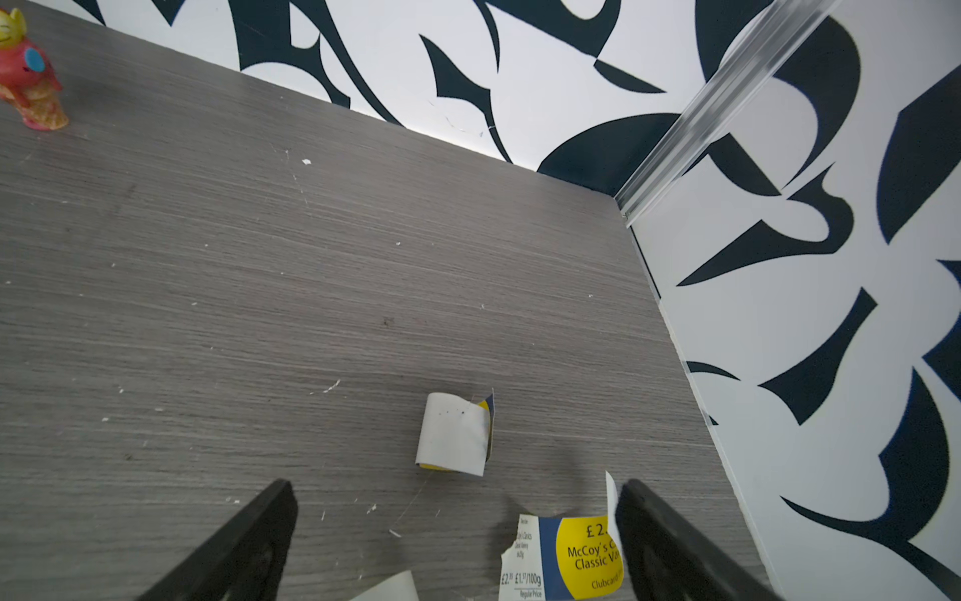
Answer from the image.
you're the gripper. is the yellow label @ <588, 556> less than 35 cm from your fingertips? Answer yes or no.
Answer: yes
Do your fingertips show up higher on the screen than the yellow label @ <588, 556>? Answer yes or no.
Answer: yes
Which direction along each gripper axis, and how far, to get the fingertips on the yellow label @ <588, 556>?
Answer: 7.5 cm right, 12.9 cm down and 5.5 cm forward
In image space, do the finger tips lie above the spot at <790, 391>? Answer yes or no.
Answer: no
